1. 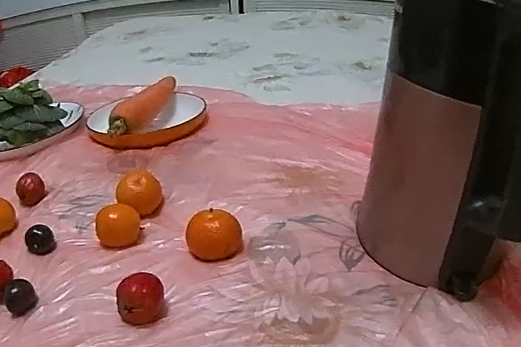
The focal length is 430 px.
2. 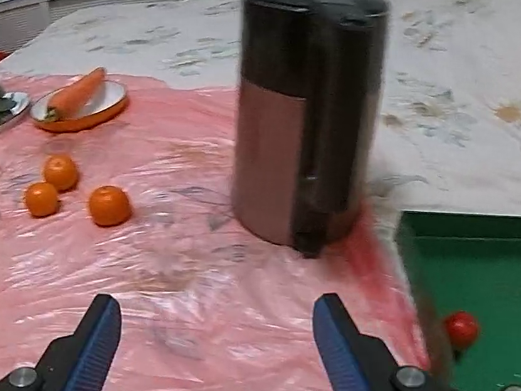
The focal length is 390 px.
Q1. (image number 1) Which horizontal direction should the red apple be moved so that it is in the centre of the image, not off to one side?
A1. Right.

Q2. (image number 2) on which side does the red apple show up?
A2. Right.

